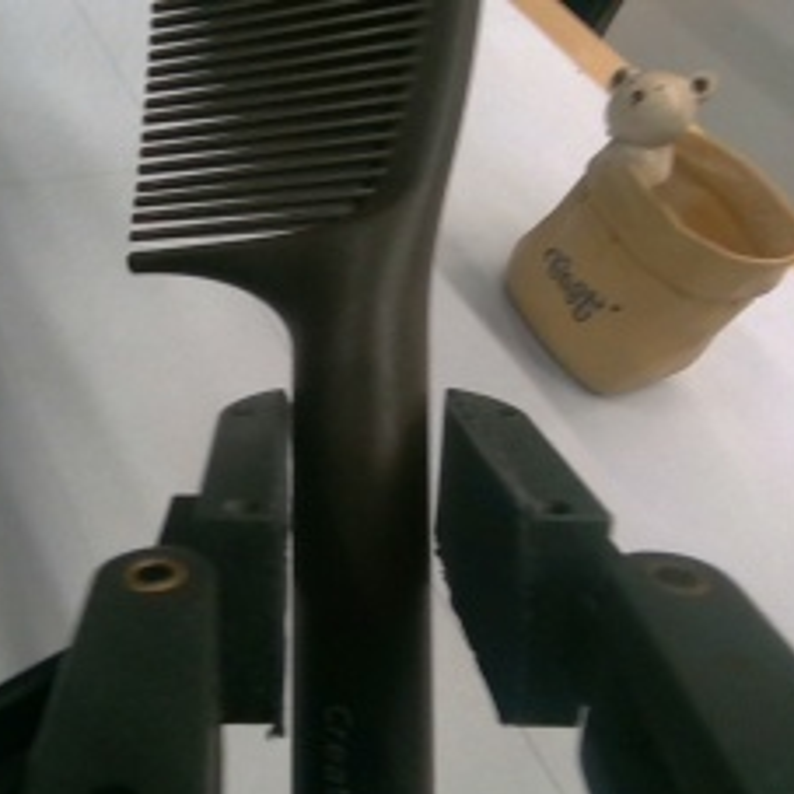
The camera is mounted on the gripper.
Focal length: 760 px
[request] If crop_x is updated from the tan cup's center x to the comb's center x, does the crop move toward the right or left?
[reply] left
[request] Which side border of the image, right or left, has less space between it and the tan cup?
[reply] right
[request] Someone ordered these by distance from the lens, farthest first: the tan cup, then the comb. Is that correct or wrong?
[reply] correct
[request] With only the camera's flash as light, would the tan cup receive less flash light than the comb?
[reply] yes
